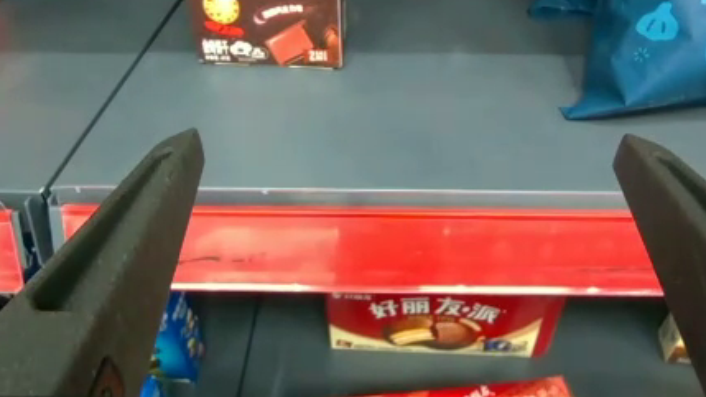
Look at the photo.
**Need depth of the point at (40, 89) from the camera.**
The depth is 0.328m.

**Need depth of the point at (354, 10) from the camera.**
The depth is 0.404m.

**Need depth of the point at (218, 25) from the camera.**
The depth is 0.328m.

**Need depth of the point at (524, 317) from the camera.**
The depth is 0.602m.

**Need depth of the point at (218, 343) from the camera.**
The depth is 0.670m.

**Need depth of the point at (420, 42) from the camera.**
The depth is 0.364m.

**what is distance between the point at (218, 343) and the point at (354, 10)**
The distance is about 0.446m.

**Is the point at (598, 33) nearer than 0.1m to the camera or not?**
no

